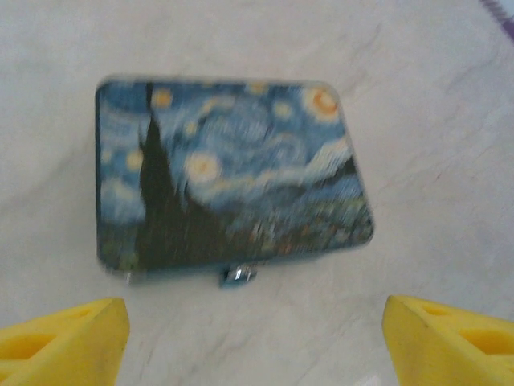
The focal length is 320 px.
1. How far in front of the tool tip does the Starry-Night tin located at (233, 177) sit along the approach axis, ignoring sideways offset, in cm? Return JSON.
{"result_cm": 11.7}
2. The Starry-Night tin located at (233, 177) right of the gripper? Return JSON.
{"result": false}
